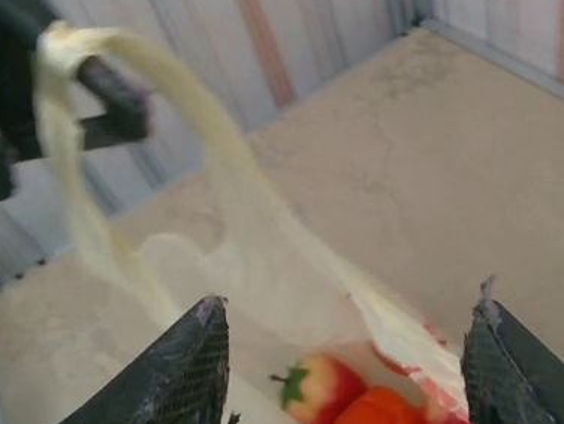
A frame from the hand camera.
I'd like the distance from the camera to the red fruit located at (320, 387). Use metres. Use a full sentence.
Measured from the camera, the red fruit located at (320, 387) is 0.460m away.
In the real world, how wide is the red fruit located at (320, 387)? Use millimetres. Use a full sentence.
Measured across, the red fruit located at (320, 387) comes to 52mm.
